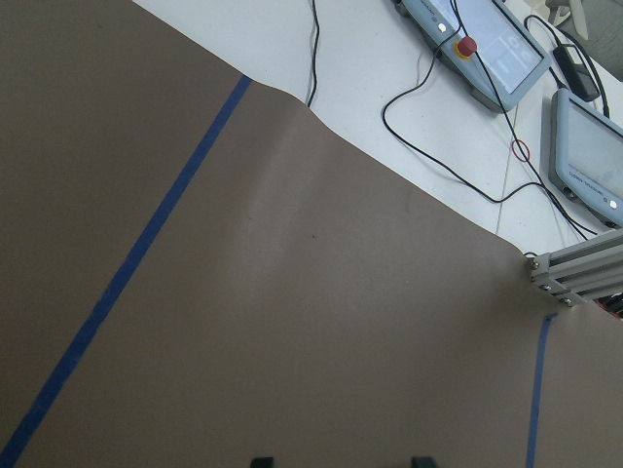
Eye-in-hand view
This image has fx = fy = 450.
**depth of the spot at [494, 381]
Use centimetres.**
About 43.4 centimeters.

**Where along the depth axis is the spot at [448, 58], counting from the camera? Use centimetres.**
Roughly 72.2 centimeters from the viewpoint.

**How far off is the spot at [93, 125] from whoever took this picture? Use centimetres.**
Approximately 34.8 centimeters.

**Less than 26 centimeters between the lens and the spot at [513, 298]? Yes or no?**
No.

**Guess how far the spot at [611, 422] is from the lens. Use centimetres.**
48.5 centimeters.

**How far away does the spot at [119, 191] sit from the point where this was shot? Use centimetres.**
It's 34.0 centimeters away.

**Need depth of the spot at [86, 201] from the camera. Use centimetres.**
Roughly 32.7 centimeters.

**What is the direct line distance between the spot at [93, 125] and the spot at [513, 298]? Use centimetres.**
Best guess: 43.3 centimeters.

